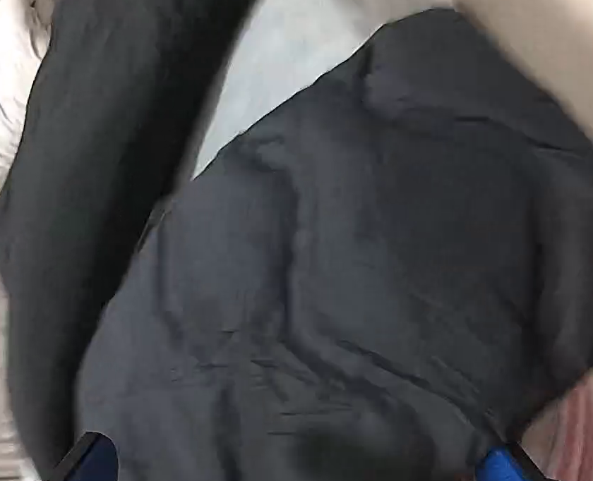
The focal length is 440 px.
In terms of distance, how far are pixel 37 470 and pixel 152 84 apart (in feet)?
1.16

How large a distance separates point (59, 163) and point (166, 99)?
95mm

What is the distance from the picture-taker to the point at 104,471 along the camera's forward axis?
0.09 meters

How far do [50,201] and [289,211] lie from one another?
0.713 feet

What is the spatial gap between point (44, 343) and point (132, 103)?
0.19 metres

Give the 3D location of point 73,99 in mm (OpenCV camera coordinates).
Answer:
(-157, -106, 272)

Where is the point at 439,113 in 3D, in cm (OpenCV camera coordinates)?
(4.6, -4.2, 13.2)

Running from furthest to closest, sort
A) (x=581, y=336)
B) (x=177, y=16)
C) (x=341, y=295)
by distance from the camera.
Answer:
(x=177, y=16), (x=341, y=295), (x=581, y=336)

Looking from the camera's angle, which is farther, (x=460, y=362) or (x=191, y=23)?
(x=191, y=23)

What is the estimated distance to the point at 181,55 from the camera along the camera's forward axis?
243 mm

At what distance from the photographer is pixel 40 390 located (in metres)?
0.29

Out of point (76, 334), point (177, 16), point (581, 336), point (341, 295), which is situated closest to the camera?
point (581, 336)

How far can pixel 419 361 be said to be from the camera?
11.3 centimetres

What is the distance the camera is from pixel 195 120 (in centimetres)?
26.3

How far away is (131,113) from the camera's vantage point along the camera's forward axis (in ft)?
0.82

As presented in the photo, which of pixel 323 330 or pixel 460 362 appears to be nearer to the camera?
pixel 460 362

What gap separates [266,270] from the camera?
151 mm

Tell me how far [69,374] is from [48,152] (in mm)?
169

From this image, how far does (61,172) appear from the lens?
273 mm

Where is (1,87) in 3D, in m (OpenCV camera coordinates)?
(-0.733, -0.420, 0.868)

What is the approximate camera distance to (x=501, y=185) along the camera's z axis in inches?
4.59

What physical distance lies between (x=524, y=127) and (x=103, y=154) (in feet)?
0.78

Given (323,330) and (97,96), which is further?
(97,96)
